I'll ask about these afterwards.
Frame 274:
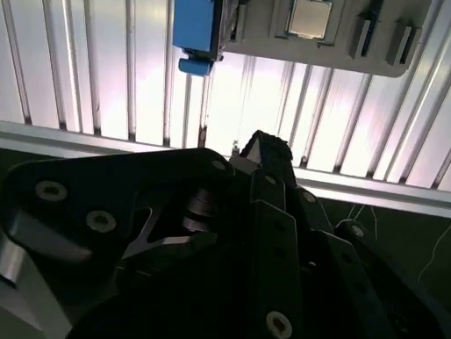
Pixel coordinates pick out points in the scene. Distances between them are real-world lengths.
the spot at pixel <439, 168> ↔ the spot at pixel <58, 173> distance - 41.8 centimetres
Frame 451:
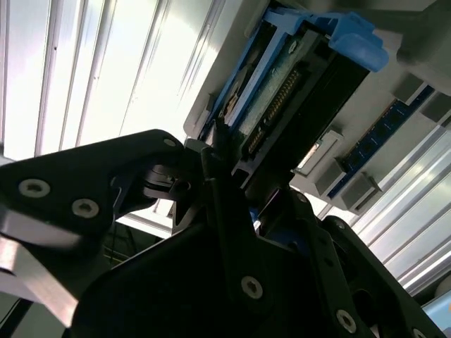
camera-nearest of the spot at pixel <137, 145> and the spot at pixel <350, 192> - The spot at pixel <137, 145>
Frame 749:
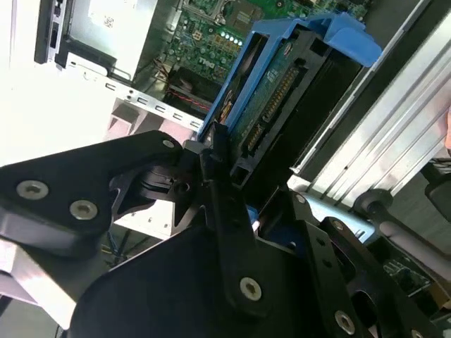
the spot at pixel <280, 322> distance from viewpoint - 6.6 centimetres
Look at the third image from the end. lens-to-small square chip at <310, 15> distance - 30.2 centimetres
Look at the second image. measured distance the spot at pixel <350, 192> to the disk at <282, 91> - 22.6 centimetres
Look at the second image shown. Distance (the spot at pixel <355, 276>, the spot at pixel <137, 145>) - 8.9 centimetres
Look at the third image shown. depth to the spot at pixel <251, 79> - 14.5 centimetres
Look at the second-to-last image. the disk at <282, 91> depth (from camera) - 10.4 centimetres
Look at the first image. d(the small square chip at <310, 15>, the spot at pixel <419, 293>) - 27.0 centimetres
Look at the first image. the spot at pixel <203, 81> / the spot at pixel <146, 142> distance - 10.1 centimetres
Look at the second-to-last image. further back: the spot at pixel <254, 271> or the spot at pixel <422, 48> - The spot at pixel <422, 48>
